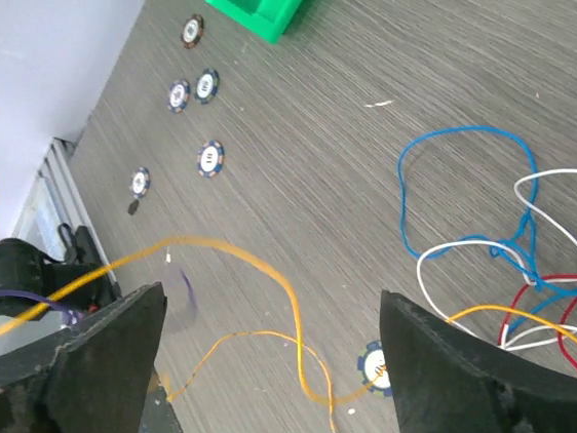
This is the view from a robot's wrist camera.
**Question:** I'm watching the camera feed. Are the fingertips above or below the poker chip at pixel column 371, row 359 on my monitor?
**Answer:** above

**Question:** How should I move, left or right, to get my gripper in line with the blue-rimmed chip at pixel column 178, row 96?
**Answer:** left

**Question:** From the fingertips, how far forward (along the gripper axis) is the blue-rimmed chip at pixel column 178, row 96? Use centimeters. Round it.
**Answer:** roughly 40 centimeters

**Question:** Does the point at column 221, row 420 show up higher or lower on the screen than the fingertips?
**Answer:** lower

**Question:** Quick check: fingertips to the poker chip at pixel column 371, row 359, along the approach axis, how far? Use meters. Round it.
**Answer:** roughly 0.06 meters

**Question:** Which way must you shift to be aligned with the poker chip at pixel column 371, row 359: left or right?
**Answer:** right

